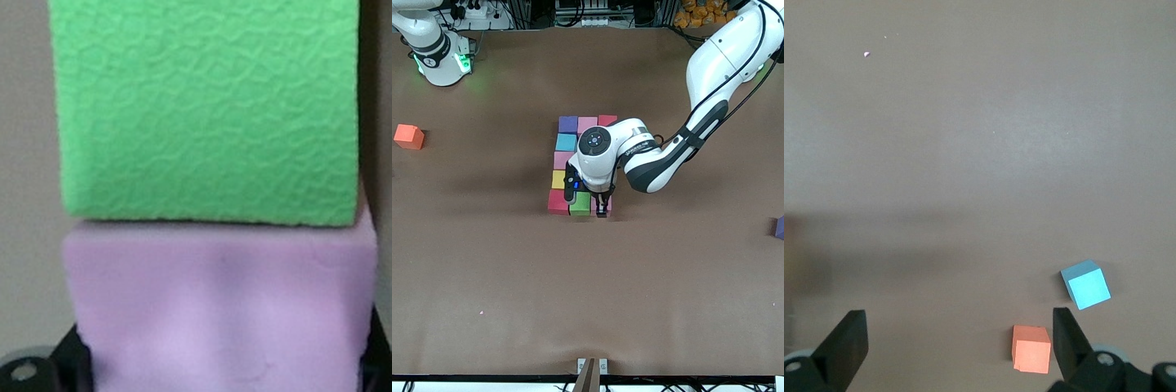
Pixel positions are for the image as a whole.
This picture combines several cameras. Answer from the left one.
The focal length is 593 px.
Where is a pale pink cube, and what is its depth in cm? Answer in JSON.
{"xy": [220, 328], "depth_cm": 11.8}
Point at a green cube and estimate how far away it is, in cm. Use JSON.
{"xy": [204, 64], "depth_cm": 10.7}
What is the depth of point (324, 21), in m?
0.10
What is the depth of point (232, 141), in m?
0.11
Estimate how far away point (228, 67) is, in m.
0.11
